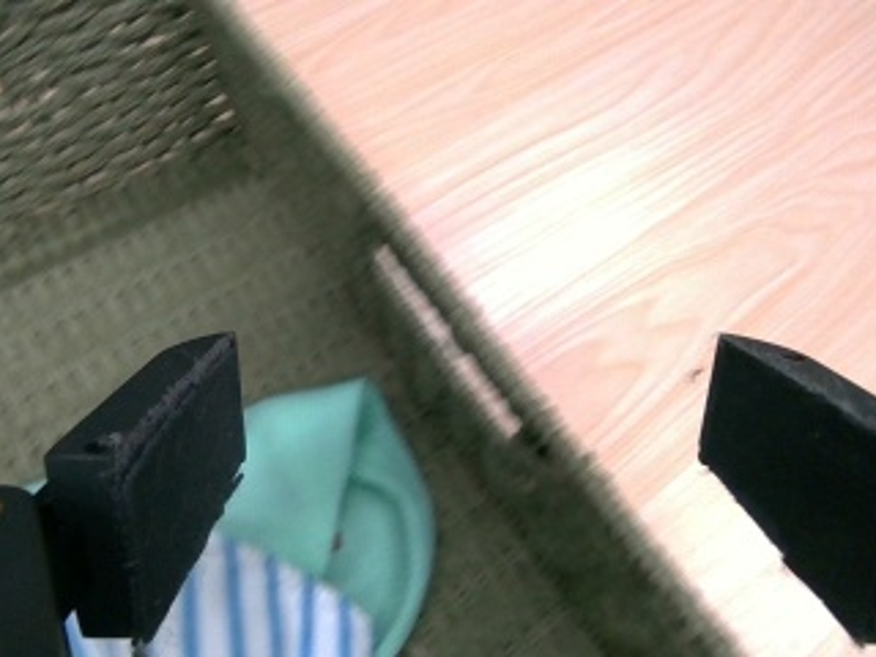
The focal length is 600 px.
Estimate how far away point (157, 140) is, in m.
0.304
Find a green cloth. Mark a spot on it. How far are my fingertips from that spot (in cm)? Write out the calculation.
Where the fingertips would meet: at (472, 368), depth ≈ 11.4 cm
Green cloth: at (329, 499), depth ≈ 22.2 cm
Ahead = object depth − fingertip depth = 22.2 − 11.4 = 10.8 cm
Right of the fingertips ≈ -4.4 cm
Down from the fingertips ≈ 5.6 cm
Straight-line distance = √(ahead² + right² + down²) = √(10.8² + (-4.4)² + 5.6²) = 12.9 cm
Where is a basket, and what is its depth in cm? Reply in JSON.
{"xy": [132, 212], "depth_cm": 30.5}
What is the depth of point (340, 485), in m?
0.226
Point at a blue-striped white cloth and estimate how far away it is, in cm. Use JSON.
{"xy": [253, 609], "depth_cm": 19.8}
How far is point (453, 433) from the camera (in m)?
0.252
